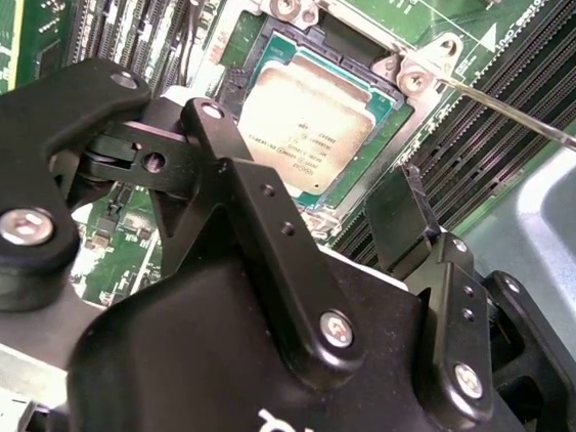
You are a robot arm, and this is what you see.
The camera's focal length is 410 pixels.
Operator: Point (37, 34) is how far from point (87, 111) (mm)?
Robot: Around 34mm
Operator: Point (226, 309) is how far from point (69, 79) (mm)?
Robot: Around 66mm
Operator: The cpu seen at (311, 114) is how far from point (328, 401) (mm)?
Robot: Around 94mm
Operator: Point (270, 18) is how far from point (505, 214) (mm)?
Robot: Around 118mm
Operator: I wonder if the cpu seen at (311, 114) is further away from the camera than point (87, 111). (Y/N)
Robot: Y
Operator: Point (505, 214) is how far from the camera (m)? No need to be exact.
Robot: Around 0.16m
